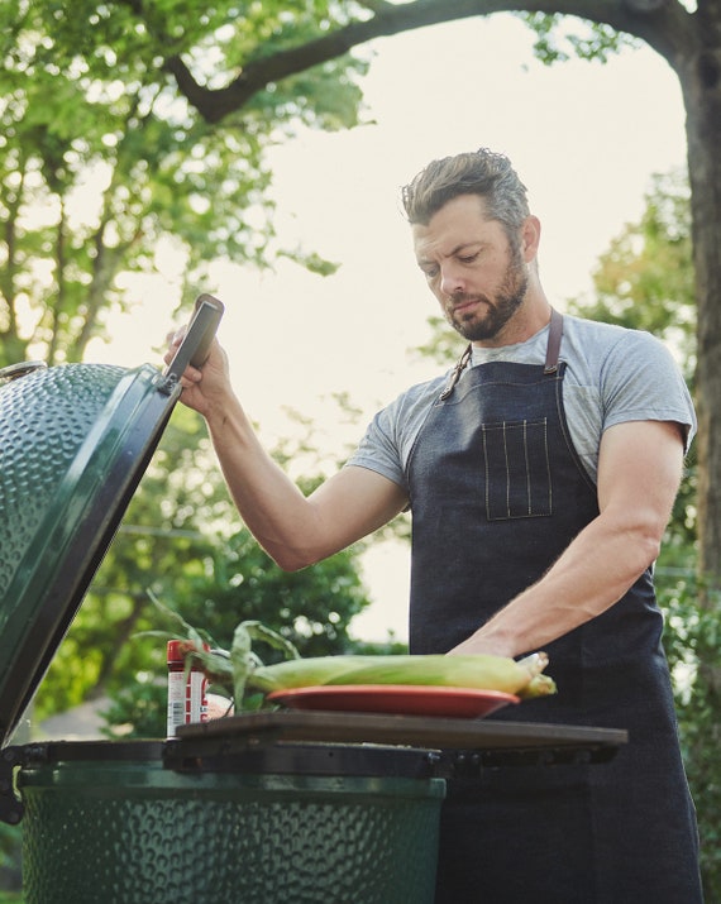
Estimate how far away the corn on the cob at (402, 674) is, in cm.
151.6
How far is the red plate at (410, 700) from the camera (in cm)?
147.9
